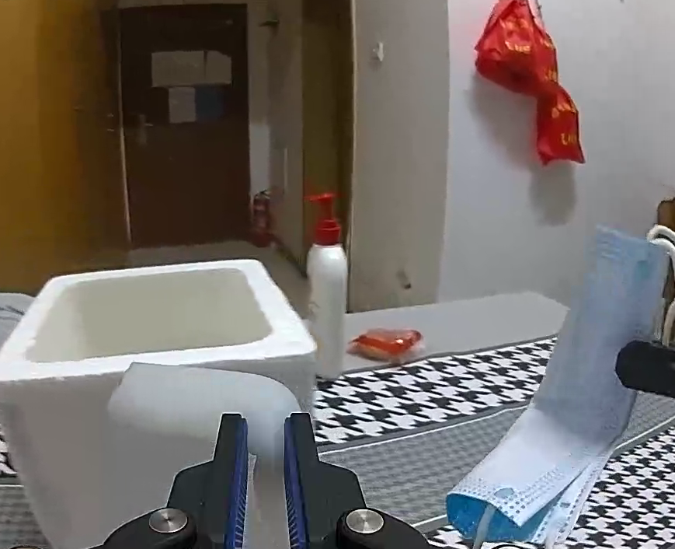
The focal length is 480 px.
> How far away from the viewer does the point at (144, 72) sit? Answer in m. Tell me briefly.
Close to 3.40 m.
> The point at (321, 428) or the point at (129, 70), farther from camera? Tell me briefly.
The point at (129, 70), it's more distant.
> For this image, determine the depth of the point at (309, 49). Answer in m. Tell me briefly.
I'd estimate 2.75 m.
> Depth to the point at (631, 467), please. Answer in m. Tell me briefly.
0.37 m, roughly.
